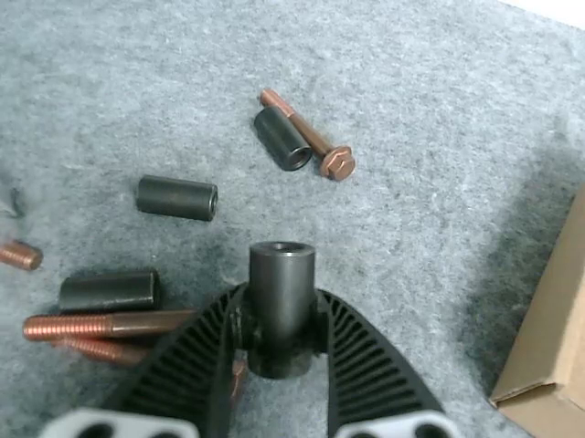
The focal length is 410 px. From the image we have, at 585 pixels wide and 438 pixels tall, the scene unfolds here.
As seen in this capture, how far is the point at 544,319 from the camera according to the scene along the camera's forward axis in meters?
0.164

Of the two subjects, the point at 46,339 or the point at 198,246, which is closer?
the point at 46,339

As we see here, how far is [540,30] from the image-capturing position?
1.092 feet

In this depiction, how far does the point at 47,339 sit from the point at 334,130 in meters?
0.170

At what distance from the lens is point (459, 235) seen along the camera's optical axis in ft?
0.683

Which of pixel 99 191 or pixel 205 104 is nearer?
pixel 99 191

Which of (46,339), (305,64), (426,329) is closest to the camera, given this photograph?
(46,339)

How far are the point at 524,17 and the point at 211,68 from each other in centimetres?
26.5

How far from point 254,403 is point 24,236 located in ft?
0.396

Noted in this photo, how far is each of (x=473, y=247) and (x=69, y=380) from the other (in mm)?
184

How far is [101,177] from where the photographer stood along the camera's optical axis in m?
0.198

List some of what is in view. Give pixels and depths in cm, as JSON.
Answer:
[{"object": "dark sleeve", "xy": [281, 292], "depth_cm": 11.3}]

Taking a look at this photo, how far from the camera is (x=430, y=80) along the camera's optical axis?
276 mm

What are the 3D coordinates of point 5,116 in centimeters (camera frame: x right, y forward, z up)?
(-15.3, 21.1, 5.3)

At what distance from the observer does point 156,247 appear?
18.2cm

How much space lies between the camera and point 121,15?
0.269 meters

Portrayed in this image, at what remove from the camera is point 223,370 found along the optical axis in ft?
0.307

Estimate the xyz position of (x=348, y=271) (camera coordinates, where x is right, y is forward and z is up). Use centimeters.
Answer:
(2.1, 18.8, -2.4)
